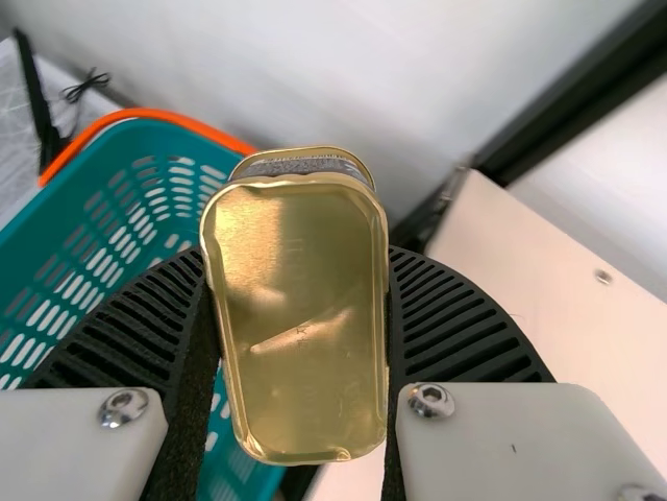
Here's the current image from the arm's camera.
[request] how much farther is the surface at x=113, y=140 compared to the can located at x=302, y=324
Options: 88 centimeters | 12 centimeters | 46 centimeters | 24 centimeters
[reply] 24 centimeters
[request] how much farther is the teal basket located at x=125, y=179 compared to the surface at x=13, y=306
Options: 2 centimeters | 3 centimeters | 1 centimeter | 6 centimeters
[reply] 6 centimeters
[request] how much farther is the surface at x=143, y=22 compared to the surface at x=370, y=25
Options: 3 centimeters | 6 centimeters | 15 centimeters | 9 centimeters
[reply] 15 centimeters
[request] how much farther is the surface at x=228, y=62 compared to the surface at x=155, y=140
Options: 14 centimeters | 24 centimeters
[reply] 14 centimeters
[request] Give me the range from the camera to the surface at x=348, y=23.
Options: 40 centimeters | 23 centimeters
[reply] 40 centimeters
[request] How far is the teal basket located at x=125, y=179 away from the can located at x=302, y=324?
Options: 35 centimeters | 24 centimeters | 17 centimeters
[reply] 35 centimeters
